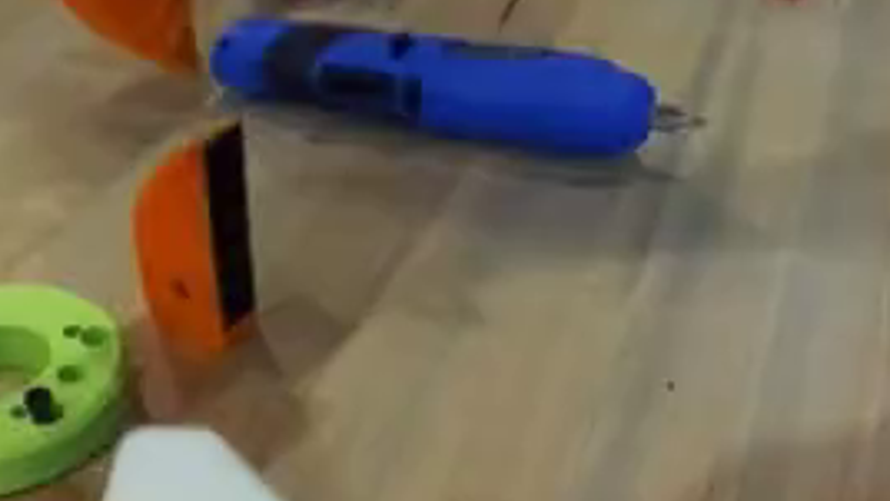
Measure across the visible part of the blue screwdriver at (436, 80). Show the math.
True size ≈ 4.8 cm
Opposite edges: (429, 139), (442, 33)
Apparent size = √((442 - 429)² + (139 - 33)²) = 107 px
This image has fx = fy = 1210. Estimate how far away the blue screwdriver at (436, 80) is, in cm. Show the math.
Distance = focal length × true size / apparent size = 1210 × 4.8 / 107 = 54.3 cm
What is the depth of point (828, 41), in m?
0.661
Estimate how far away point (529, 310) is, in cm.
46.3
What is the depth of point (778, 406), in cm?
42.5
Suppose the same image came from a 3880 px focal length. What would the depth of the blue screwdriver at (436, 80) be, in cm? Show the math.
Distance = focal length × true size / apparent size = 3880 × 4.8 / 107 = 174.1 cm
